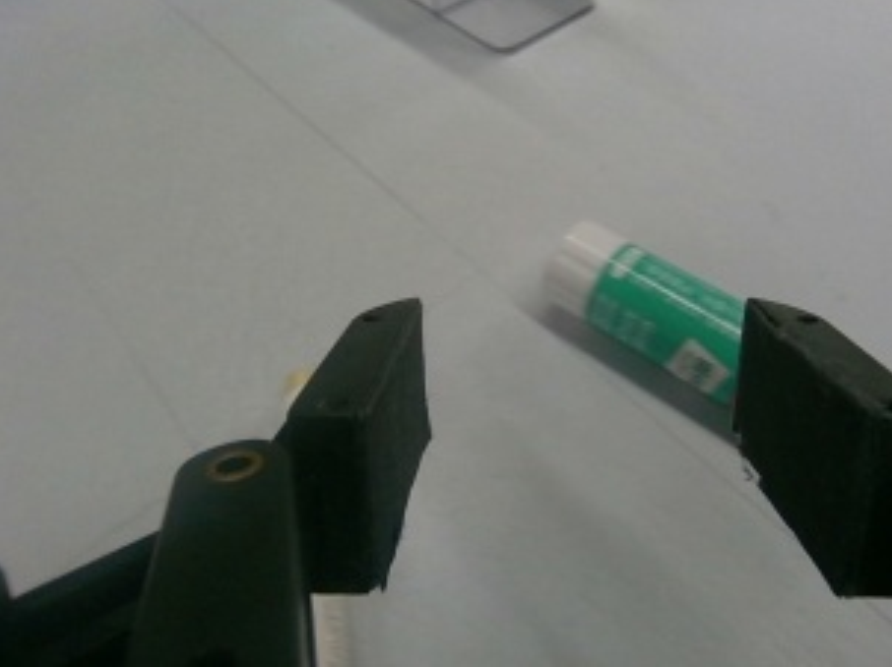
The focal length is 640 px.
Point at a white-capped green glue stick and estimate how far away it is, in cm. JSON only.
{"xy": [671, 317], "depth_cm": 15.8}
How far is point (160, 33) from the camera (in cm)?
27.6
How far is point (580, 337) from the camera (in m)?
0.18
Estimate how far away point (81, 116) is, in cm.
24.4
